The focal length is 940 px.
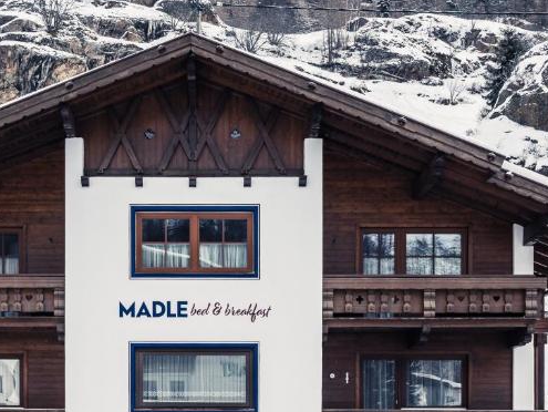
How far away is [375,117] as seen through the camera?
2009cm

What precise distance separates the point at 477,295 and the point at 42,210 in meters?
9.70

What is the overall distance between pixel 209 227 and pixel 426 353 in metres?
5.69

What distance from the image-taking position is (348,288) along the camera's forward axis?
66.2 ft

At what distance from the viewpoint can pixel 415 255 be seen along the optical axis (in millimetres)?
21609

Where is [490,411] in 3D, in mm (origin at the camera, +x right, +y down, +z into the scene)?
(4659, 4435, 20745)

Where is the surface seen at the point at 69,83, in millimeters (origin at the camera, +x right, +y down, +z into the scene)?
(-4292, -2571, 19534)

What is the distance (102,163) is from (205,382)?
5343 mm

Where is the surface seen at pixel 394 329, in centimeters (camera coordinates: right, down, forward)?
(265, 273, 2107)

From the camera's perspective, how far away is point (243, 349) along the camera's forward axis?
20.5m

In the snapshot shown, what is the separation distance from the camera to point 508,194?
68.4ft

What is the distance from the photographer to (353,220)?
2137cm

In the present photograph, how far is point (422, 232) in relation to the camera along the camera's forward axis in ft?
70.8

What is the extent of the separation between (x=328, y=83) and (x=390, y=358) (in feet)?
20.9

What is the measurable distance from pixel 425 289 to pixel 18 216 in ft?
30.0

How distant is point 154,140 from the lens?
20.8 meters

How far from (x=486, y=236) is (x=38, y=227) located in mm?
10103

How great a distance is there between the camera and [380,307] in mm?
20182
